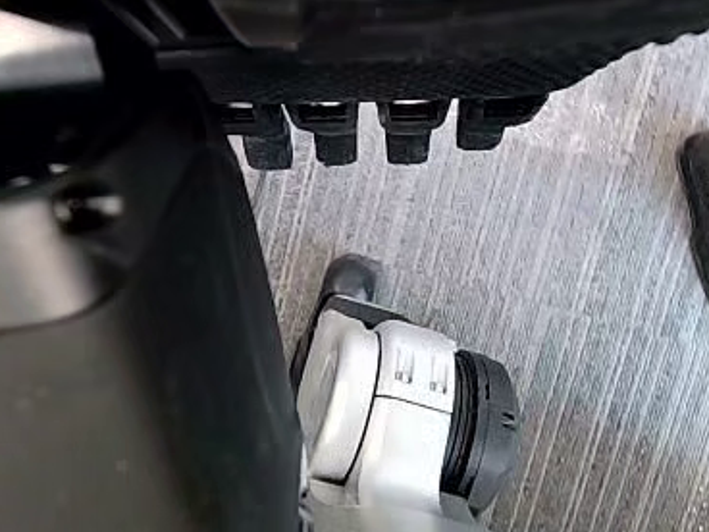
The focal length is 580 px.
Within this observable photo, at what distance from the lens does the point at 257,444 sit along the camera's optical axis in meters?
0.063

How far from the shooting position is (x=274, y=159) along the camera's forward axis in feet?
0.479

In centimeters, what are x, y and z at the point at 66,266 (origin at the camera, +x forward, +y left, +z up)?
(4.4, 2.1, 0.0)

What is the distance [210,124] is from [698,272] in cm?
65.8

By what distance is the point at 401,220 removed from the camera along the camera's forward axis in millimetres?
619

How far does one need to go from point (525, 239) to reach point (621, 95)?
7.09 inches

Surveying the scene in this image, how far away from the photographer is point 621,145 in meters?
0.604

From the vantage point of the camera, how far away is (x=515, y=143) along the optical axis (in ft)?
1.996

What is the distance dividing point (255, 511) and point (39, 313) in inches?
1.28

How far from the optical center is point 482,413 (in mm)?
289

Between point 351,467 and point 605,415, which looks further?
point 605,415

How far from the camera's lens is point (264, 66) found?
0.075 meters

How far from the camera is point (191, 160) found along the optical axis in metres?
0.056

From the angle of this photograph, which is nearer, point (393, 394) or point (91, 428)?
point (91, 428)

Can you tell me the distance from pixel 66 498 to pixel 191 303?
2.0 centimetres

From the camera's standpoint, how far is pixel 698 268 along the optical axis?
603 millimetres

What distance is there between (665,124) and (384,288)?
1.117 feet

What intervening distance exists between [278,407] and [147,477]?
0.020m

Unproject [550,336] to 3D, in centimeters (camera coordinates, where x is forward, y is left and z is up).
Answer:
(61.9, -20.9, -7.5)

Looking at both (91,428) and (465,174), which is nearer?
(91,428)

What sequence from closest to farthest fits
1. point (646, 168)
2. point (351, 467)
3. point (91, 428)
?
point (91, 428) < point (351, 467) < point (646, 168)

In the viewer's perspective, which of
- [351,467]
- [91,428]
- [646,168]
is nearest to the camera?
[91,428]

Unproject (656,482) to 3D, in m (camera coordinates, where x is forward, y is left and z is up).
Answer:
(0.618, -0.324, -0.233)
